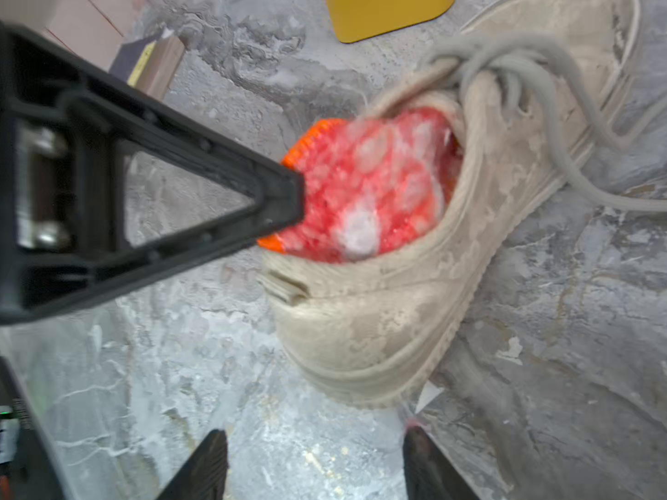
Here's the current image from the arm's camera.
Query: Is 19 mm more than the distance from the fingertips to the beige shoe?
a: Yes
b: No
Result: b
